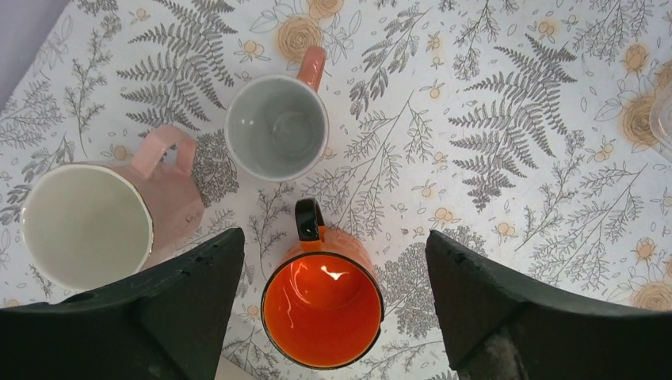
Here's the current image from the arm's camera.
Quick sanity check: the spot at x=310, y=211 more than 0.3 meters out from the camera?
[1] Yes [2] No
[2] No
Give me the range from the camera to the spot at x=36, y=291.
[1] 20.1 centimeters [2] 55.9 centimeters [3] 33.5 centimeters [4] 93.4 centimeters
[3] 33.5 centimeters
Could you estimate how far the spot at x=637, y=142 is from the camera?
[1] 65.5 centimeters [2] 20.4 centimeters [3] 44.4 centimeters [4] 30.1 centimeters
[4] 30.1 centimeters
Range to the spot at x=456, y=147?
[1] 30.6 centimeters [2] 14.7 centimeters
[1] 30.6 centimeters
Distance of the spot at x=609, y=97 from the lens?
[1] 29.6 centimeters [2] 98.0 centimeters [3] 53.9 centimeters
[1] 29.6 centimeters
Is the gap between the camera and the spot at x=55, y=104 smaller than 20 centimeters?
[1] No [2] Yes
[1] No
